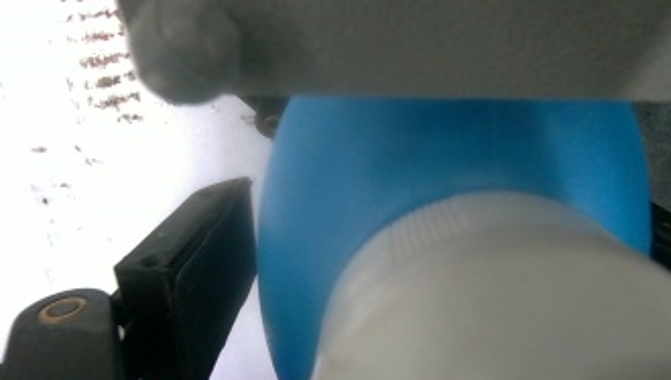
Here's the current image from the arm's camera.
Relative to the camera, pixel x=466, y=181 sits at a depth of 7.8 centimetres.
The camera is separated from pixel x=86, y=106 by 25.9 centimetres.
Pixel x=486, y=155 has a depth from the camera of 8.2 centimetres.
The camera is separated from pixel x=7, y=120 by 26.5 centimetres.
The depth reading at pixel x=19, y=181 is 27.6 centimetres.
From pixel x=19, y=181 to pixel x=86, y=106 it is 6.6 centimetres.
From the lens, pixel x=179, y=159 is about 26.5 centimetres away.
